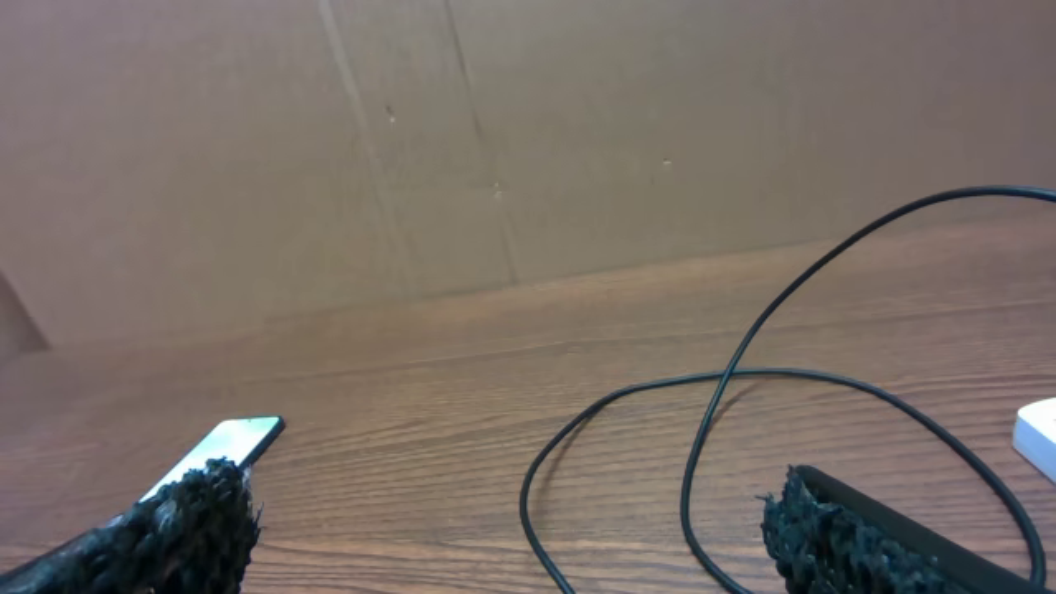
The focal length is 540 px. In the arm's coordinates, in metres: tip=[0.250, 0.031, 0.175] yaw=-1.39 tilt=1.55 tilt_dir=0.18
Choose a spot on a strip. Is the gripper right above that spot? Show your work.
Strip: at (1041, 433)
Spot straight below the gripper: below the picture
Gap right in the picture ≈ 0.230 m
Gap up in the picture ≈ 0.143 m
Picture right, in the arm's axes = (cos(yaw), sin(yaw)) = (cos(-1.39), sin(-1.39)) = (0.180, -0.984)
Picture up, in the arm's axes = (-sin(yaw), cos(yaw)) = (0.984, 0.180)
Move = gap right × picture right + gap up × picture up = 0.230 × (0.180, -0.984) + 0.143 × (0.984, 0.180) = (0.182, -0.201) m
New position = tip + move = (0.250, 0.031) + (0.182, -0.201) = (0.432, -0.170) m
Distance to move = √(0.182² + (-0.201)²) = 0.271 m
Lined up (within 0.02 m)? 0.271 ≥ 0.02, so no
